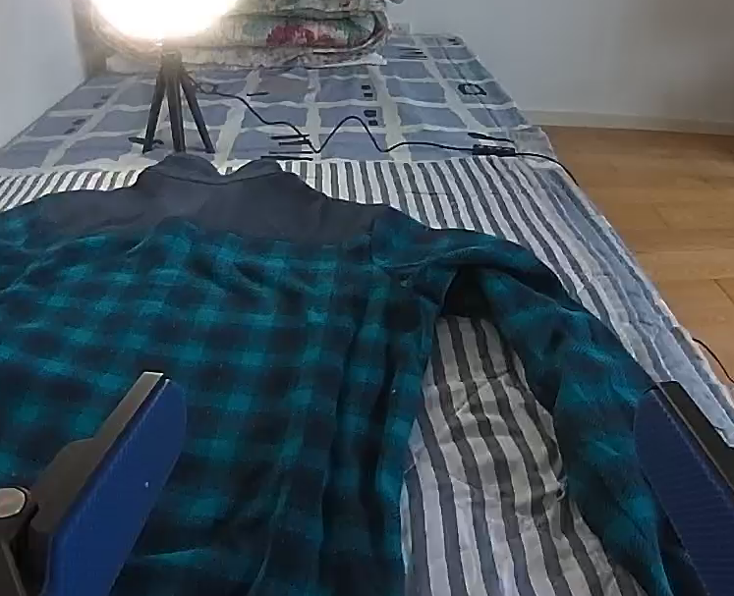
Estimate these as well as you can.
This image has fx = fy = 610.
From where this photo was taken, how far away is the striped bed cover at (498, 510), in centimetres?
38.4
what depth is the spot at pixel (532, 217) at
Measure in centimetres.
72.8
Find the small tripod. Give the pixel, then the depth in centimetres.
(173, 84), 78.4cm
